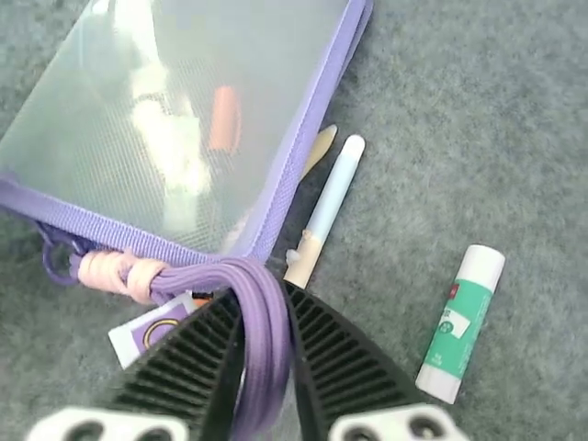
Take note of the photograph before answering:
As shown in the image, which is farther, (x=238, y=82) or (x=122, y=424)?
(x=238, y=82)

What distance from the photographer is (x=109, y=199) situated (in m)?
0.21

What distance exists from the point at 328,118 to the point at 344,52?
0.04m

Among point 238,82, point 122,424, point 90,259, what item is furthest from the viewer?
point 238,82

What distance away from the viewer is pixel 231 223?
21.5 cm

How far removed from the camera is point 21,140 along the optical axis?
21.1cm

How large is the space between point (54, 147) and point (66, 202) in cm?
3.1

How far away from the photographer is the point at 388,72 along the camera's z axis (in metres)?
0.25

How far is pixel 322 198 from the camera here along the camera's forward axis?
225 mm

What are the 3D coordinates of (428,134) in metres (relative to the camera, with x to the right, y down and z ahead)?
(0.075, -0.052, 0.247)

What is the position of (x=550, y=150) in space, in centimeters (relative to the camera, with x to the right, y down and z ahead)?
(15.3, -4.4, 25.7)

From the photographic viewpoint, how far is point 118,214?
0.686 feet

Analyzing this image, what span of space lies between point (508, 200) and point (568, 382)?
106 mm

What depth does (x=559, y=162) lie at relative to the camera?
256 millimetres

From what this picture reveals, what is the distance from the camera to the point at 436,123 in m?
0.25

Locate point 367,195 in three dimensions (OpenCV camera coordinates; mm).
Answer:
(37, -15, 233)

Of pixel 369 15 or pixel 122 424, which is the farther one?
pixel 369 15

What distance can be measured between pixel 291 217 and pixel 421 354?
10.0 centimetres

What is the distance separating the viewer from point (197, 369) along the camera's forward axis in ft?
0.30

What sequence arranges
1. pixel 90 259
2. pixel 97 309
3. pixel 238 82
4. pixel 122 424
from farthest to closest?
1. pixel 238 82
2. pixel 97 309
3. pixel 90 259
4. pixel 122 424

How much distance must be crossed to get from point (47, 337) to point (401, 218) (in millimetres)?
188

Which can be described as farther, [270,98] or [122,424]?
[270,98]

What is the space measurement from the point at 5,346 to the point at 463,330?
0.716 ft
